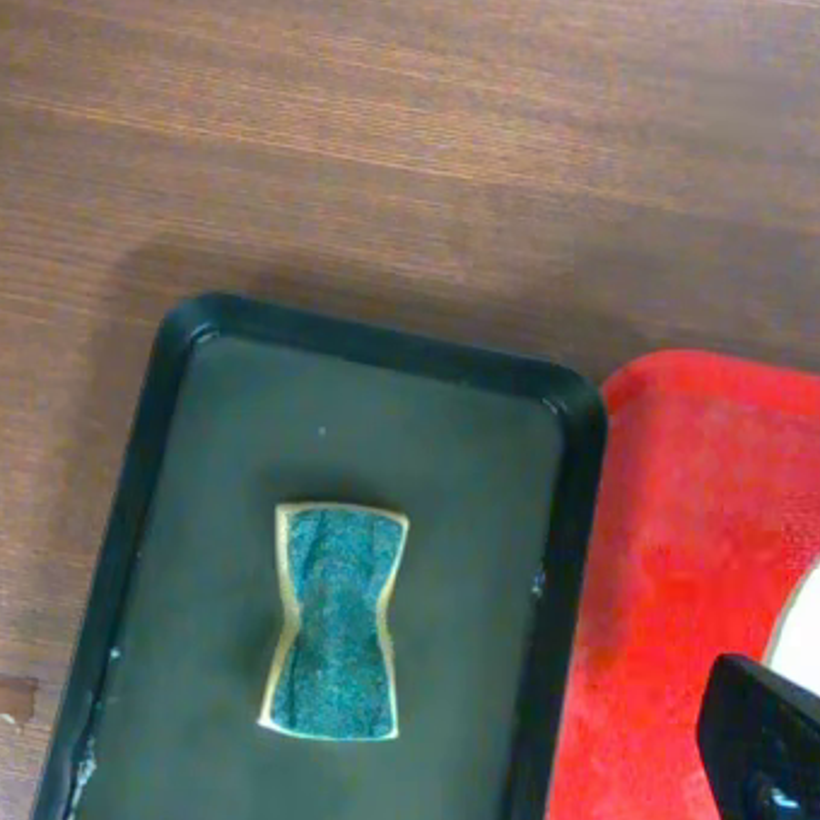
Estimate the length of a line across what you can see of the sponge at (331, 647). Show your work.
Physical size: about 9.1 cm
Edge pixels: (327, 739), (338, 506)
Size in the image = sqrt((338 - 327)^2 + (739 - 506)^2) = 233 px
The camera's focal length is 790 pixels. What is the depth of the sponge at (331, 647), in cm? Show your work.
Distance from the camera = focal length * physical size / size in the image = 790 * 9.1 / 233 = 30.9 cm
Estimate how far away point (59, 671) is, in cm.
33.9
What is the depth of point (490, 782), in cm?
32.5
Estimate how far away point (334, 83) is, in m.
0.39
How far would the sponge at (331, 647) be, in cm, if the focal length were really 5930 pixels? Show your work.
Distance from the camera = focal length * physical size / size in the image = 5930 * 9.1 / 233 = 231.6 cm
